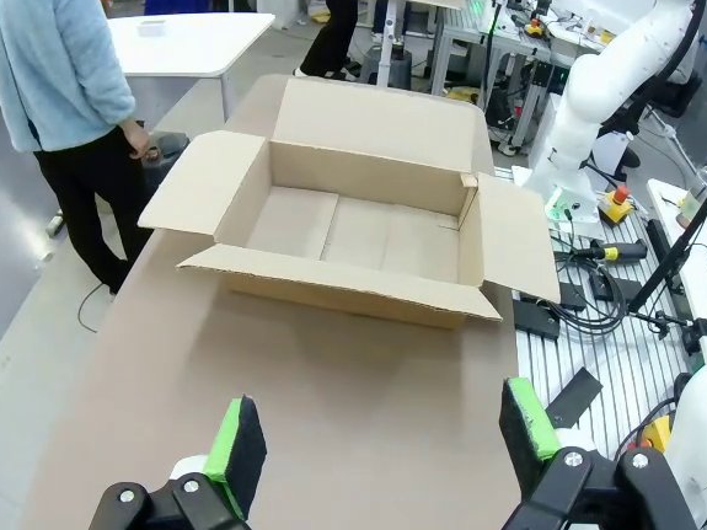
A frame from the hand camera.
* **the point at column 263, row 355 distance from viewpoint (mm):** 571
* **the point at column 279, row 491 or the point at column 317, row 413 in front:** point at column 279, row 491
* **camera depth of the point at column 331, row 459 (mm):** 489
* **depth order the point at column 221, row 298 vs the point at column 668, row 107 - farther:** point at column 668, row 107
* **the point at column 396, row 494 observed depth (mm):** 466
